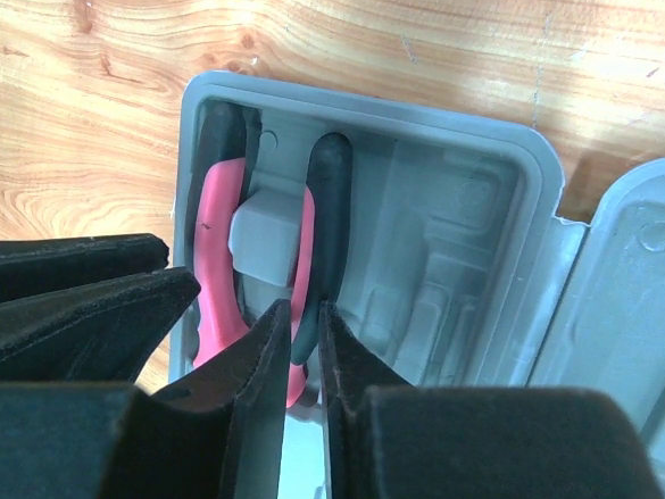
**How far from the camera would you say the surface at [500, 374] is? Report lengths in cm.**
13 centimetres

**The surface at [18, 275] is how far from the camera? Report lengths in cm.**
11 centimetres

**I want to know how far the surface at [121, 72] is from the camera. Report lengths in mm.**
192 millimetres

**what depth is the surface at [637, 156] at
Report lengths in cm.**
12 centimetres

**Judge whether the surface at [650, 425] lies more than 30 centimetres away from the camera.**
no

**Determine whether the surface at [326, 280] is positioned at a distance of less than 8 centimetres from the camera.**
no

